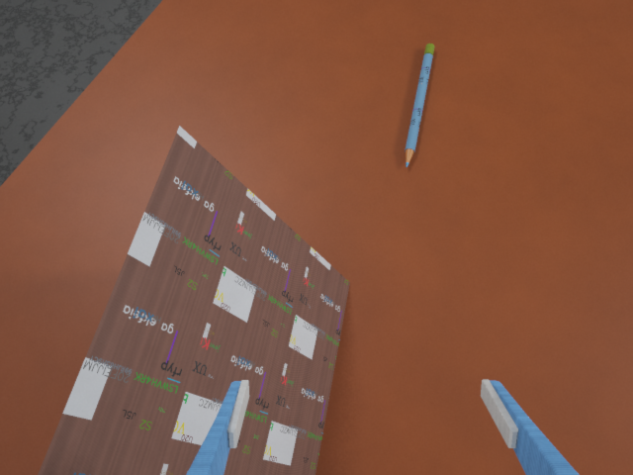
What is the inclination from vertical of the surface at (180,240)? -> 27°
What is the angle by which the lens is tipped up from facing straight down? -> 27°
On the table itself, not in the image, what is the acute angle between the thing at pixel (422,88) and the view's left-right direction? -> 76°
